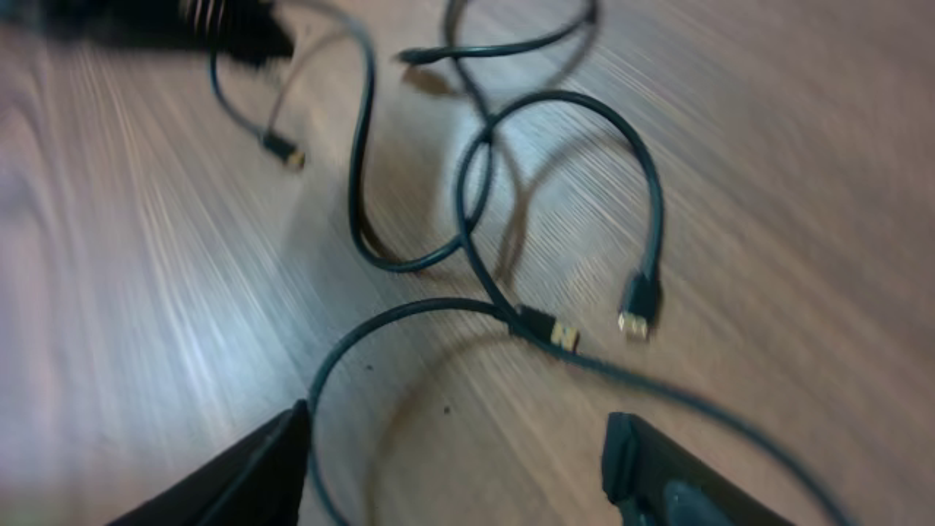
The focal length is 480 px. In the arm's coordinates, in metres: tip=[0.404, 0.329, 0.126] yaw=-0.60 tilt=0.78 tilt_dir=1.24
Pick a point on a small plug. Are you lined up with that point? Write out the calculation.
Small plug: pixel (640, 301)
Where the gripper would land, going straight down: (540, 425)
Error right in the picture ≈ 0.049 m
Error up in the picture ≈ 0.054 m
Picture right, in the arm's axes = (cos(yaw), sin(yaw)) = (cos(-0.60), sin(-0.60)) = (0.825, -0.565)
Picture up, in the arm's axes = (-sin(yaw), cos(yaw)) = (0.565, 0.825)
Move = error right × picture right + error up × picture up = 0.049 × (0.825, -0.565) + 0.054 × (0.565, 0.825) = (0.071, 0.017) m
Goal = tip + move = (0.404, 0.329) + (0.071, 0.017) = (0.475, 0.346) m
Length of the move = √(0.071² + 0.017²) = 0.073 m
Lined up (within 0.02 m)? 0.073 ≥ 0.02, so no
